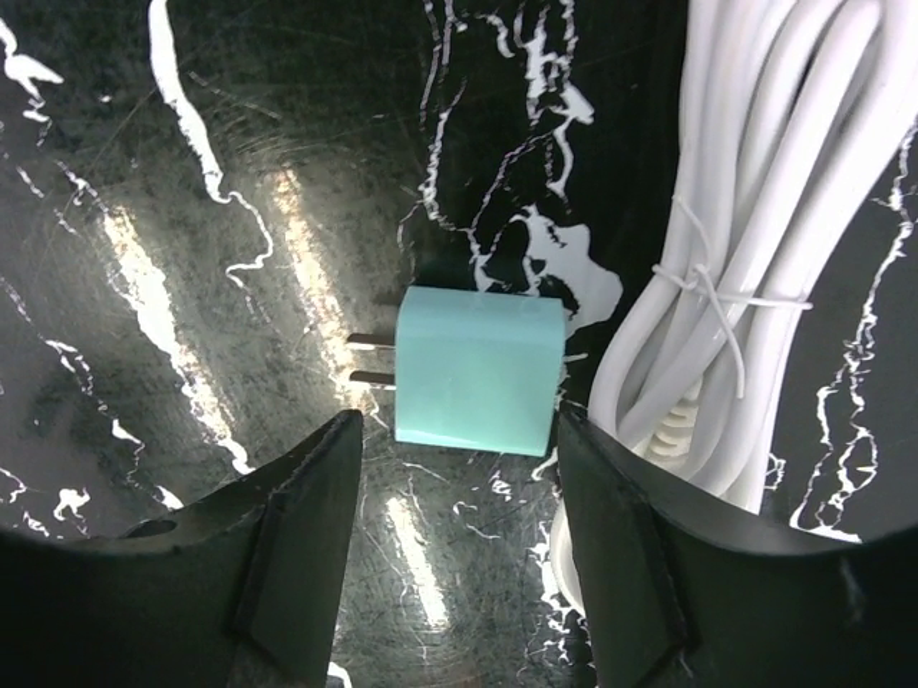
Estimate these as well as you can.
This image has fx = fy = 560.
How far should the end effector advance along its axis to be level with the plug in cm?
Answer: About 0.7 cm
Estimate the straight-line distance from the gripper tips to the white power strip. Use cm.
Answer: About 10.4 cm
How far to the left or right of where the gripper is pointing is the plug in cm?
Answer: Right: 0.6 cm
